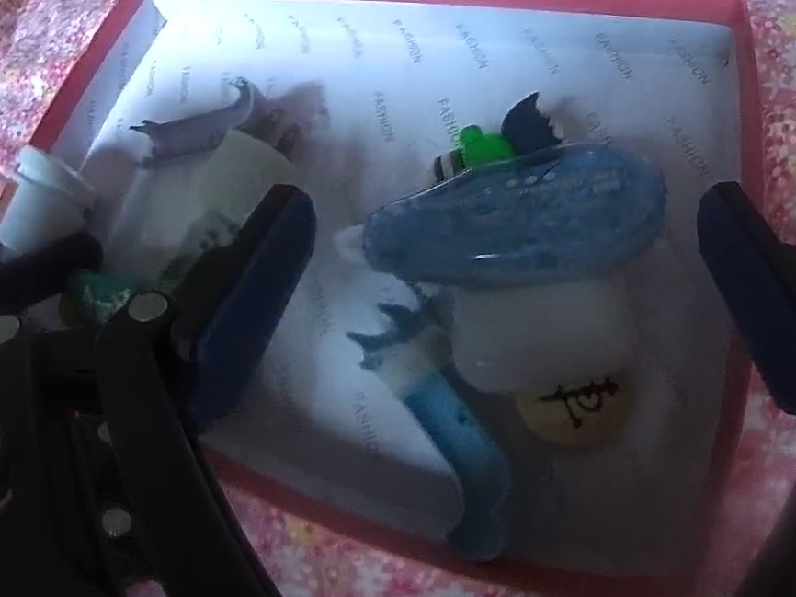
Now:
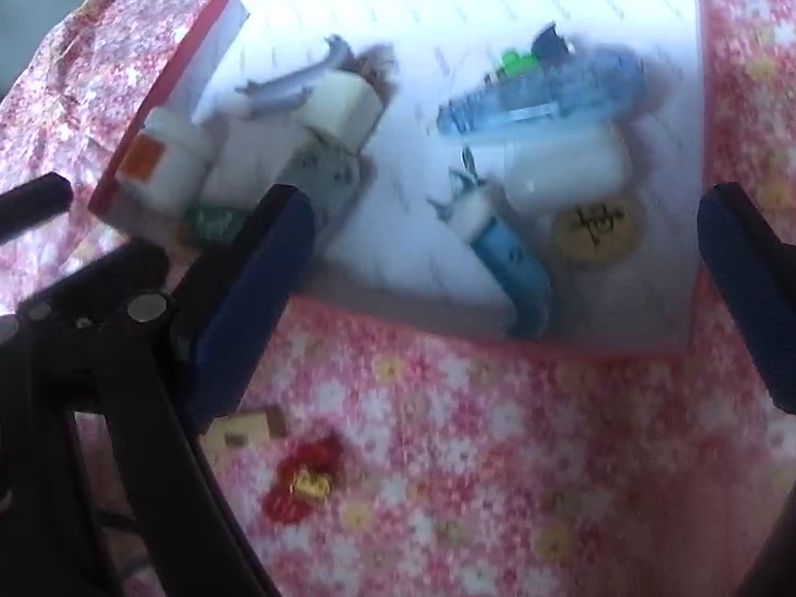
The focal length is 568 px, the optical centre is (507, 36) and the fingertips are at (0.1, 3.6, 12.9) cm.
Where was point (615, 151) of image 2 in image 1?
[613, 308]
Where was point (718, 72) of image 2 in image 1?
[752, 168]
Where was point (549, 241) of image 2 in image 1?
[511, 414]
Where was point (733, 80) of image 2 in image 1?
[772, 181]
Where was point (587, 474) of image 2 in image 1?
out of view
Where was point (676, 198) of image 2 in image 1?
[690, 352]
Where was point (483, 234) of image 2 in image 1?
[421, 392]
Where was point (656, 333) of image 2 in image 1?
[649, 551]
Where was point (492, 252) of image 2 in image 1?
[434, 416]
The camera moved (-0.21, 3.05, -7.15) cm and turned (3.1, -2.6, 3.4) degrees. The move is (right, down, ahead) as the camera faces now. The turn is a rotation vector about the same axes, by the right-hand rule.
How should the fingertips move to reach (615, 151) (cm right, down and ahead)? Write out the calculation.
In image 1: (613, 308)
Lens distortion: too large to triangulate
Depth by eye ~ 18.0 cm
Right of the camera = (x - centre x) * depth / focal length = (615 - 507) * 18.0 / 568 = 3.4 cm
Down from the camera = (y - centre y) * depth / focal length = (151 - 36) * 18.0 / 568 = 3.6 cm
From the fingertips = (right, down, depth) - fingertips = (3.4, 3.6, 18.0) - (0.1, 3.6, 12.9) = (3.3, 0.0, 5.1) cm
Between the fingers? no
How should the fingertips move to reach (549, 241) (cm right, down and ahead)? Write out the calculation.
In image 1: (511, 414)
Lens distortion: too large to triangulate
Depth by eye ~ 18.8 cm
Right of the camera ~ 1.4 cm
Down from the camera ~ 7.1 cm
From the fingertips = (right, down, depth) - fingertips = (1.4, 7.1, 18.8) - (0.1, 3.6, 12.9) = (1.3, 3.5, 5.9) cm
Between the fingers? no
